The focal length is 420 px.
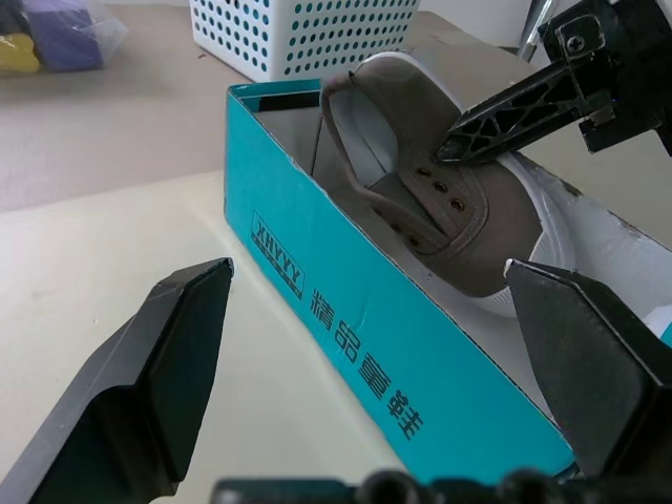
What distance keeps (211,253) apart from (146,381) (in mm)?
185

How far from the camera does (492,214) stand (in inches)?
7.48

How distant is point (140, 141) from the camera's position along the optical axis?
1.000ft

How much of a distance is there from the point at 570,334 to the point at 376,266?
8.7 centimetres

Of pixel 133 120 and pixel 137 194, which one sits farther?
pixel 133 120

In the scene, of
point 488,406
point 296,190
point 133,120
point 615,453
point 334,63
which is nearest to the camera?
point 615,453

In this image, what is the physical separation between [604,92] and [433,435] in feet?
0.498

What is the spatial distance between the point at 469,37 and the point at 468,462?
734 mm

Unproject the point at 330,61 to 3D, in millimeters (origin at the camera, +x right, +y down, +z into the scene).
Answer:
(-5, -192, 409)

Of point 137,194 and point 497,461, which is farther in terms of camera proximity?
point 137,194

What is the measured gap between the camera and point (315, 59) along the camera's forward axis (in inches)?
15.58

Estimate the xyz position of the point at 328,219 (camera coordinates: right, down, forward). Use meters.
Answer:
(-0.003, -0.014, 0.173)

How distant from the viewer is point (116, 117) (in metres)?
0.324

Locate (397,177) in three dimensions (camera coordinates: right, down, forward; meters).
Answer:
(0.031, -0.038, 0.205)

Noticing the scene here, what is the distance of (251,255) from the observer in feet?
0.792

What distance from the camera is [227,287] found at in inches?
4.08

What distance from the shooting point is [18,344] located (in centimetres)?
18.0

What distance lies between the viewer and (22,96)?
32.0 centimetres

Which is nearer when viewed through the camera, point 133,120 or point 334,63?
point 133,120

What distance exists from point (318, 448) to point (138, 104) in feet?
1.026

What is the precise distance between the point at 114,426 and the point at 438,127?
182 mm

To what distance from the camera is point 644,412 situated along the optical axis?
0.061 m

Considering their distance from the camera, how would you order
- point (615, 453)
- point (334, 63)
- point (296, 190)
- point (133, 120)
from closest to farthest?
point (615, 453), point (296, 190), point (133, 120), point (334, 63)
